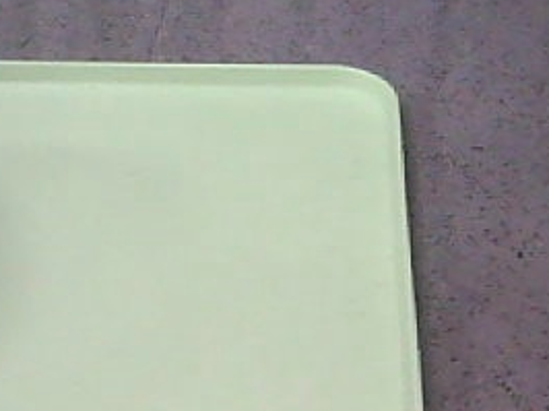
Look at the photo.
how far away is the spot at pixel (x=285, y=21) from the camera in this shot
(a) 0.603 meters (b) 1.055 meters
a

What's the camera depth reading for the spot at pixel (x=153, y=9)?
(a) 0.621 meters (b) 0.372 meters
a

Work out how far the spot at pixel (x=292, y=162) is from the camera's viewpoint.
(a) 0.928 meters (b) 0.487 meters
b

